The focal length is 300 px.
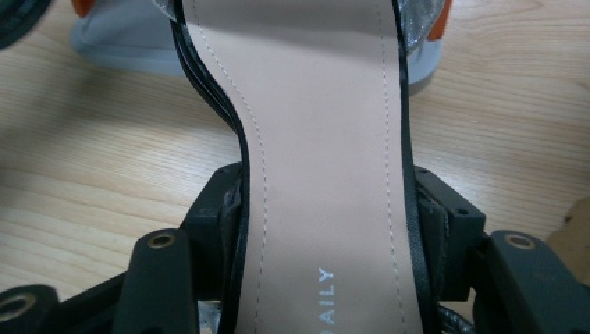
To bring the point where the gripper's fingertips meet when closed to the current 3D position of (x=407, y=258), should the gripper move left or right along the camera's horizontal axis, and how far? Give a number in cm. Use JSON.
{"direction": "right", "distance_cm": 1.8}

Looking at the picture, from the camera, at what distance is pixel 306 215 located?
0.241 ft

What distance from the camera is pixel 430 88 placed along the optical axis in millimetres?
162

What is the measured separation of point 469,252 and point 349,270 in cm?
2.8

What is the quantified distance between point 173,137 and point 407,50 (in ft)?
0.454

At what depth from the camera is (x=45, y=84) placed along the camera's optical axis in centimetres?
21.3

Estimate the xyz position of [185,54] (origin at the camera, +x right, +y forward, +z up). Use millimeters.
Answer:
(-33, 92, 34)

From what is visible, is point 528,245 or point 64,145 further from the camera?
point 64,145

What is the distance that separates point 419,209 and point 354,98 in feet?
0.114

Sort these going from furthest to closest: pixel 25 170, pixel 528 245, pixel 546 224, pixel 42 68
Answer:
pixel 42 68 → pixel 25 170 → pixel 546 224 → pixel 528 245

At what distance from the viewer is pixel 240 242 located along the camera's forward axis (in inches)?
2.84

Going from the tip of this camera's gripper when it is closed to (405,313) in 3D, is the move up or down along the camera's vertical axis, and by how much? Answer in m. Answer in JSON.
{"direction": "down", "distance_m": 0.026}

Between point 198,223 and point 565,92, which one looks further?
point 565,92

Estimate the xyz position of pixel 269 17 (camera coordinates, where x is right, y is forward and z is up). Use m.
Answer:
(-0.008, 0.092, 0.046)

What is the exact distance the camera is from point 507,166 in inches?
5.60

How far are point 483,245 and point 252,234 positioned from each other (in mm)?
53

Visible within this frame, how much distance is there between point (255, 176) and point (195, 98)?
12.8 cm

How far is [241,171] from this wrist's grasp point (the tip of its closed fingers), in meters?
0.037

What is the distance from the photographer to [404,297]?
0.220ft

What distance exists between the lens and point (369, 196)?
0.248ft

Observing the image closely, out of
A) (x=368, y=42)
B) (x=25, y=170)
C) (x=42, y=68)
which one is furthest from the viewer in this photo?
(x=42, y=68)

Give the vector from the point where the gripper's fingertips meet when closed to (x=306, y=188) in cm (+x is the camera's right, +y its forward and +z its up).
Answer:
(-0.6, -3.6, 0.1)

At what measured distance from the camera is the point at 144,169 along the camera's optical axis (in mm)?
176

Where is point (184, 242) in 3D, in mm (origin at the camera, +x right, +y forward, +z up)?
(-24, 65, -16)

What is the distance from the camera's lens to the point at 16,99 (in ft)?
0.698

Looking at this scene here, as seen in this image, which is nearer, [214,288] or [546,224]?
[214,288]

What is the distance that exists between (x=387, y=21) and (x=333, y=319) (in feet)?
0.274
